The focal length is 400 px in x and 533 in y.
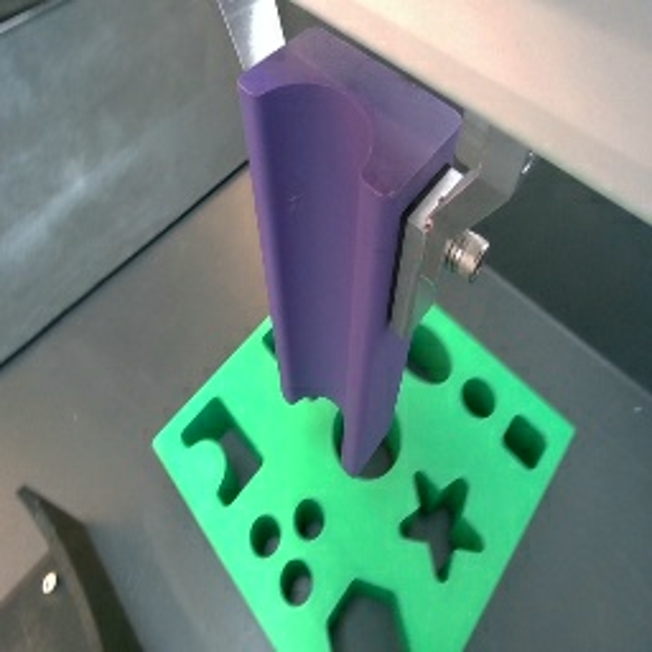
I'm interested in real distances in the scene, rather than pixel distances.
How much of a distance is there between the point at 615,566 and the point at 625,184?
1.060 feet

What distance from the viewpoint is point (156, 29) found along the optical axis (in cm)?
45.5

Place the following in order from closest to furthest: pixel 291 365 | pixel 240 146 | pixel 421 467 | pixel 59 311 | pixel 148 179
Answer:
pixel 291 365 < pixel 421 467 < pixel 59 311 < pixel 148 179 < pixel 240 146

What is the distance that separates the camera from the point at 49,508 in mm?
281

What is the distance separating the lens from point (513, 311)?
39.0 cm

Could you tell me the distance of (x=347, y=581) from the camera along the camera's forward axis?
0.827ft

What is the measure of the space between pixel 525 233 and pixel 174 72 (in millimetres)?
409

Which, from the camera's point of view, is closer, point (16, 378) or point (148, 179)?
point (16, 378)

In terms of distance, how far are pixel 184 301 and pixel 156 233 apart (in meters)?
0.087

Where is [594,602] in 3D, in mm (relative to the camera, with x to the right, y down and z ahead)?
(197, 148, 282)

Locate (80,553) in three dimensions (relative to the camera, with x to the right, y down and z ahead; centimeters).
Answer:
(-17.1, 12.3, 28.3)

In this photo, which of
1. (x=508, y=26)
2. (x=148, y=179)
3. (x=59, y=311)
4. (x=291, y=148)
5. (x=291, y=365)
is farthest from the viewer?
(x=148, y=179)

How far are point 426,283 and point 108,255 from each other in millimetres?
418

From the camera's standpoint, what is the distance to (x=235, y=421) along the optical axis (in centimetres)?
30.8

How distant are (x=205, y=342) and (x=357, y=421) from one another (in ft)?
0.843

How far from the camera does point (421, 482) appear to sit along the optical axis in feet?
0.941

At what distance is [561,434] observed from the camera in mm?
286

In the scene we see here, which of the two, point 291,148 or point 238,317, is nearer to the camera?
point 291,148

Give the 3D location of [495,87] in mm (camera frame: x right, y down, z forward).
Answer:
(30, -30, 66)

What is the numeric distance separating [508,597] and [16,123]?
0.550 metres

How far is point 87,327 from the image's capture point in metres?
0.413

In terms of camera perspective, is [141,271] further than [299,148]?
Yes

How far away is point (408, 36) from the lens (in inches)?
2.85
